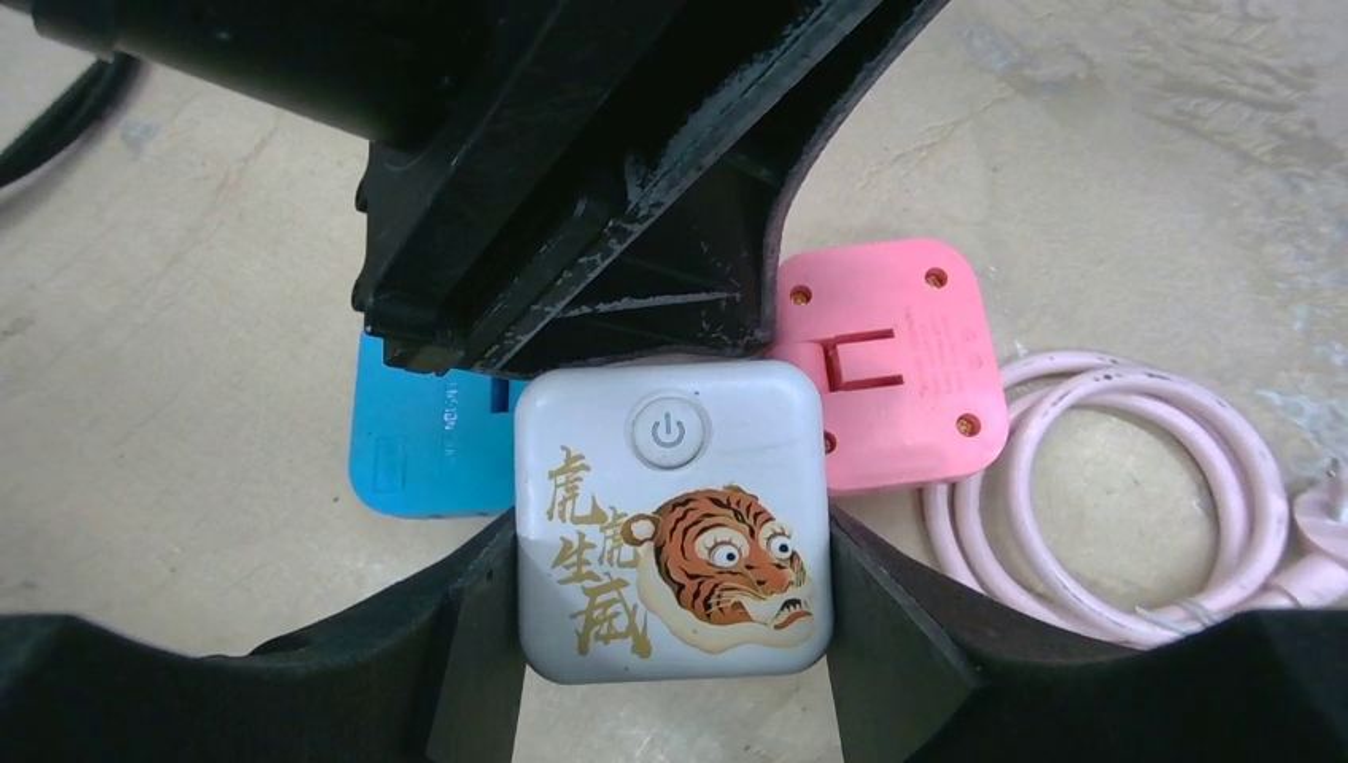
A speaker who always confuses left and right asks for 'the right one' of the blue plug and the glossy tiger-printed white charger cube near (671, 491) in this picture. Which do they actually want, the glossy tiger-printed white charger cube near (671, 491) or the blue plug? The blue plug.
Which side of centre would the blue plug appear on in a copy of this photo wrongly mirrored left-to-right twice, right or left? Left.
